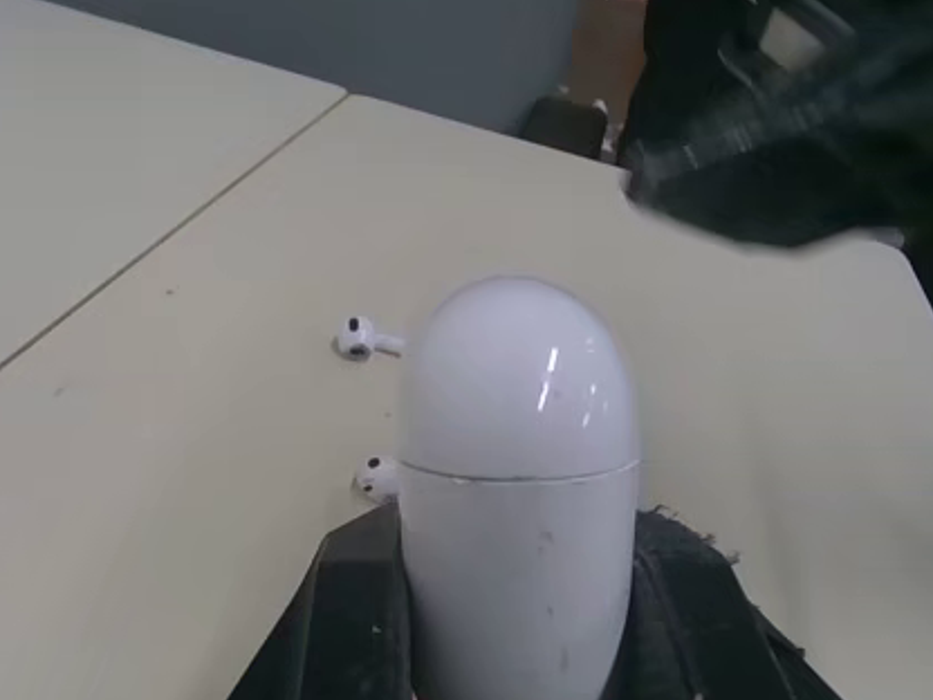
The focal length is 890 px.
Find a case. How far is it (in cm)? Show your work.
Location: (519, 508)
Edge pixels: (400, 512), (632, 532)
Apparent span = √((632 - 400)² + (532 - 512)²) = 233 px
Real span ≈ 2.0 cm
Distance from the camera = focal length · real span / apparent span = 890 · 2.0 / 233 = 7.6 cm
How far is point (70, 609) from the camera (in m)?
0.220
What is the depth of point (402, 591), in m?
0.073
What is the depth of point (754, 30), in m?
0.120
